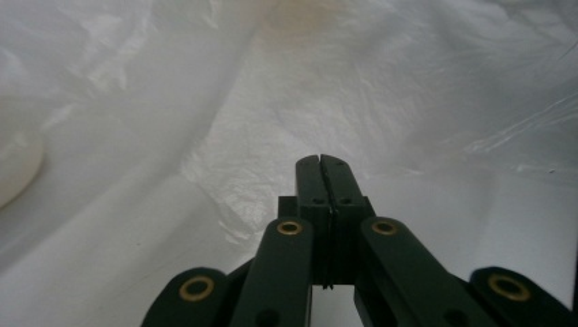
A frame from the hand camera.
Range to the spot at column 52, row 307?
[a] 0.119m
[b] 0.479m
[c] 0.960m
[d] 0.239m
a

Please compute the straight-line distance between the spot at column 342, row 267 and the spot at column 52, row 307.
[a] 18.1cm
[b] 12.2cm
b

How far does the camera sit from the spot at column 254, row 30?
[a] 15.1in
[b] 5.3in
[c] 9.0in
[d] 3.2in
c

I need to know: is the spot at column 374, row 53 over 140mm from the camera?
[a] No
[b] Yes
b

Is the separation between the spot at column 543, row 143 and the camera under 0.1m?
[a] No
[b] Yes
a

